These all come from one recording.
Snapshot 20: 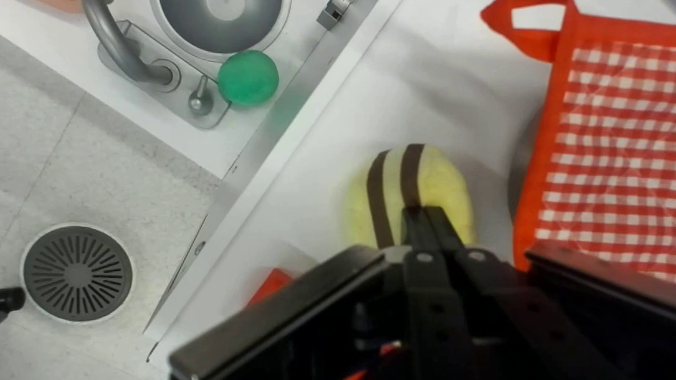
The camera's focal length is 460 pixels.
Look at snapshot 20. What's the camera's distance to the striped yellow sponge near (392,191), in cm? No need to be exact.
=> 17cm.
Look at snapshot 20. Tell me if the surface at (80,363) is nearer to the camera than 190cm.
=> yep
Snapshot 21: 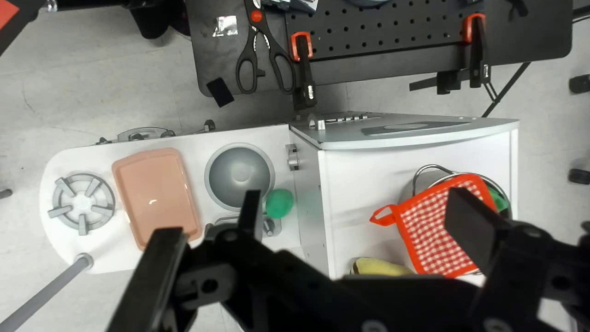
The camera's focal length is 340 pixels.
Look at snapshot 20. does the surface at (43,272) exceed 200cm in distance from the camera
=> nope
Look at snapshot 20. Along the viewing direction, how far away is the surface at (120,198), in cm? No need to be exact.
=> I'd estimate 104cm.
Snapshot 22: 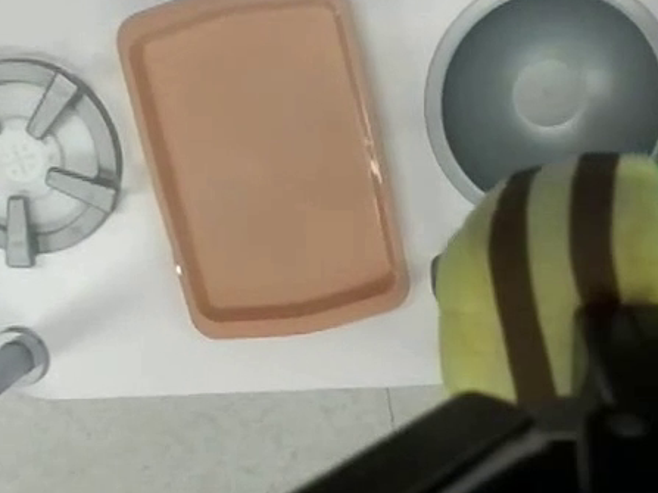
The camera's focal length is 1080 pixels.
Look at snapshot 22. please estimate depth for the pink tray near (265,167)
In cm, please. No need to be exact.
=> It's about 71cm away.
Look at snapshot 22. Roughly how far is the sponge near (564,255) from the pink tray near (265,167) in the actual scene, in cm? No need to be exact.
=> Somewhere around 55cm.
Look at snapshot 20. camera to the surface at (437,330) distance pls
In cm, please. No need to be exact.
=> 9cm, roughly.
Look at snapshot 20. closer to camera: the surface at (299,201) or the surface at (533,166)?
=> The surface at (533,166), by the look of it.
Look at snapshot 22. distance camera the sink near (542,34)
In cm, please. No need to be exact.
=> It's about 69cm away.
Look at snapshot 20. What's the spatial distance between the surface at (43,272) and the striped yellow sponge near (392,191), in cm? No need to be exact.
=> It's about 111cm.
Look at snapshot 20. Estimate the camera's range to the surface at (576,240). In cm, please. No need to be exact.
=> 17cm from the camera.
